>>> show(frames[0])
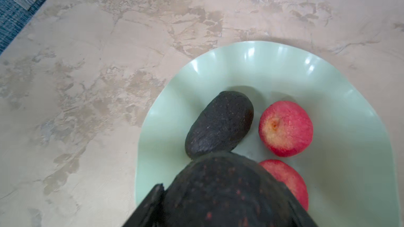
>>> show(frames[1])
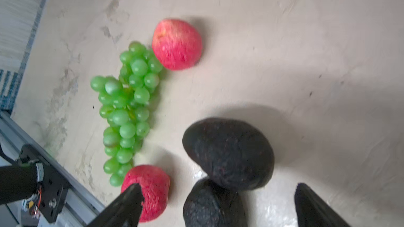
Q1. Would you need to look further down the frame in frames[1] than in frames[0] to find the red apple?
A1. No.

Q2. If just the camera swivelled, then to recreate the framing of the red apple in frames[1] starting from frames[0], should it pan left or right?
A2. Right.

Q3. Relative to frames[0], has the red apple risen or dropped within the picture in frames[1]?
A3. Risen.

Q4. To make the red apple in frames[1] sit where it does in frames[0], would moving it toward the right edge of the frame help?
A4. Yes.

